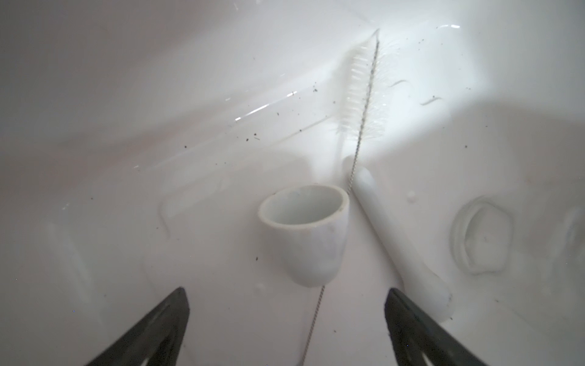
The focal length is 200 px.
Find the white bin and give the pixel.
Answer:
[126, 95]

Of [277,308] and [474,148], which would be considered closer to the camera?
[277,308]

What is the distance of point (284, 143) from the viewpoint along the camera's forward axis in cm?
11.3

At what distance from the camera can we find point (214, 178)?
10.8 cm

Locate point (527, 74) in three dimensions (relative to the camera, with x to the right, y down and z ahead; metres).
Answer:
(0.169, -0.070, 0.143)

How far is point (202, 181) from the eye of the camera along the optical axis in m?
0.107

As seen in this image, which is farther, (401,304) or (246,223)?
(246,223)

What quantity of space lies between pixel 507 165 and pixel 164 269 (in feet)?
0.750

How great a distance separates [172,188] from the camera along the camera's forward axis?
10.5 cm

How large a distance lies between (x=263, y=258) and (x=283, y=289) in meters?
0.021

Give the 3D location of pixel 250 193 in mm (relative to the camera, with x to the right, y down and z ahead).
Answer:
(-19, 6, 112)

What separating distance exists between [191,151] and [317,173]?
6.8 cm

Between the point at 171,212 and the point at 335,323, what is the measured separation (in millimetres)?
111

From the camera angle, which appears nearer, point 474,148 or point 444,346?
point 444,346

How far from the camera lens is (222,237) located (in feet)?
0.362

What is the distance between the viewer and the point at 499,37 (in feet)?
0.449

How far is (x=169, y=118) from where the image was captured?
0.333 ft

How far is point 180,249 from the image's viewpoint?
107 millimetres
